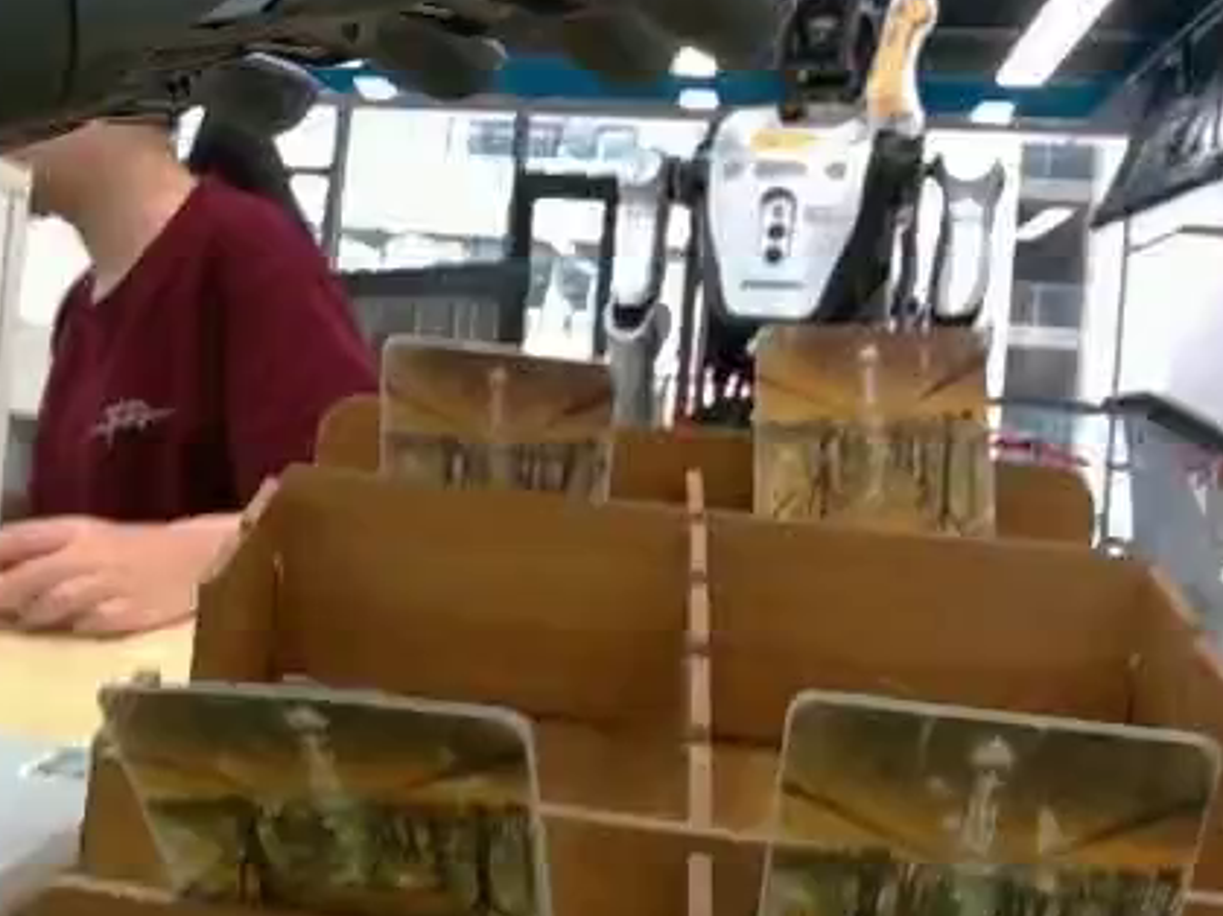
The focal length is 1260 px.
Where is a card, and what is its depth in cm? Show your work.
Position in the image: (985, 832)
Endpoints: (776, 828), (1186, 889)
Span in the image = √((1186 − 776)² + (889 − 828)²) = 415 px
Physical span ≈ 5.4 cm
Distance = focal length × physical span / span in the image = 1260 × 5.4 / 415 = 16.4 cm
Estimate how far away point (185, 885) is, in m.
0.17
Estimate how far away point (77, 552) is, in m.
0.65
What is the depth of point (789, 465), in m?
0.29
